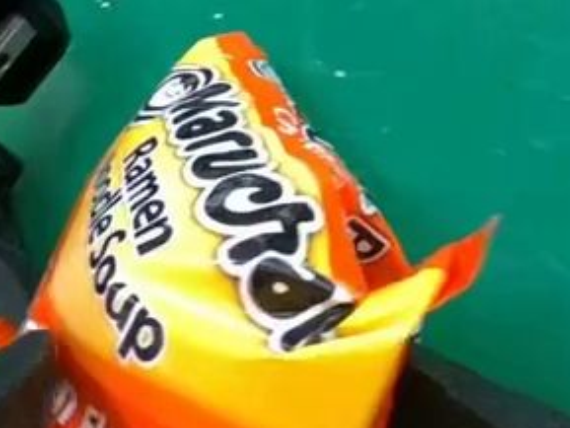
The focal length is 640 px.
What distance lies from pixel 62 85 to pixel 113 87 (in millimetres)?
35

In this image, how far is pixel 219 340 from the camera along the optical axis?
8.6 centimetres

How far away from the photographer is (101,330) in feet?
0.319

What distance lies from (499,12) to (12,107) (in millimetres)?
197

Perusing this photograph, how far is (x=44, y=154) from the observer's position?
0.238 metres

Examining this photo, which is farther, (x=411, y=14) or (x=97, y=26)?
(x=97, y=26)

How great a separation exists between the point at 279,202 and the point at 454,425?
0.135ft

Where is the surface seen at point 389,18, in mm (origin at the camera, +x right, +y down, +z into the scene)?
(25, -49, 175)

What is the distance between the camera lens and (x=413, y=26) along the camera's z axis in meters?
0.169

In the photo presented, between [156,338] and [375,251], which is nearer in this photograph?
[156,338]

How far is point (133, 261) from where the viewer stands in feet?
0.328

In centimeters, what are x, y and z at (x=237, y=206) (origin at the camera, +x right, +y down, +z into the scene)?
(-0.8, -0.1, 10.4)

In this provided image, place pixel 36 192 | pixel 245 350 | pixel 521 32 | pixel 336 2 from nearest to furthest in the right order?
pixel 245 350 < pixel 521 32 < pixel 336 2 < pixel 36 192

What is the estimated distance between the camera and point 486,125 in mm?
146

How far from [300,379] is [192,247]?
28 mm

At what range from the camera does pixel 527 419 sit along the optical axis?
77 mm

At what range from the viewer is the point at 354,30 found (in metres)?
0.179

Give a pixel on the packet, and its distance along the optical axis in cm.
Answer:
(225, 300), 9.0 cm
